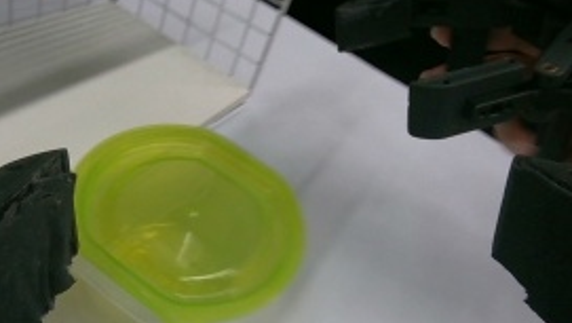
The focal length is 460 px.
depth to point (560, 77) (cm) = 16.9
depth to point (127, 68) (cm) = 33.0
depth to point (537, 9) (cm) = 21.4
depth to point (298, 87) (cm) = 43.3
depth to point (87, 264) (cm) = 16.2
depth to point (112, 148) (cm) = 20.4
